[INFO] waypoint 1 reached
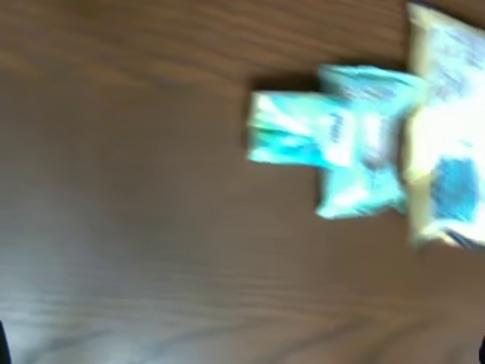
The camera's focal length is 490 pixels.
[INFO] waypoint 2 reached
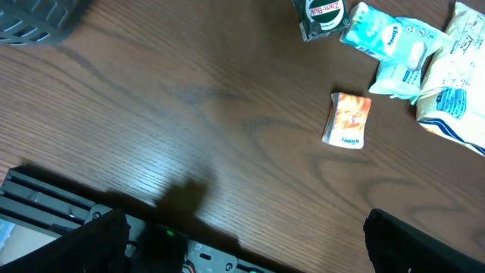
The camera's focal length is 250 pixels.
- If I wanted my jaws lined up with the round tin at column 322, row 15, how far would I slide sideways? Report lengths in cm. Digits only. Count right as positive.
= 10.5
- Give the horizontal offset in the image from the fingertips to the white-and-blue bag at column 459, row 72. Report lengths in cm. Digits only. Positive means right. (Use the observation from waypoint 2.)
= 31.0
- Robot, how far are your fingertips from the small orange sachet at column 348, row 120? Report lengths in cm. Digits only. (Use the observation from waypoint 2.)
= 28.4
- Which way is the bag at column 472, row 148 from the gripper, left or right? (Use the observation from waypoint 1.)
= right
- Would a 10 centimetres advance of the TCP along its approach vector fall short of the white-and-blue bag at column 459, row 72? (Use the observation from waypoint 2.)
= yes
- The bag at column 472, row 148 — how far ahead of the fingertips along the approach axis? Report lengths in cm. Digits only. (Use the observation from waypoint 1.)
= 30.1
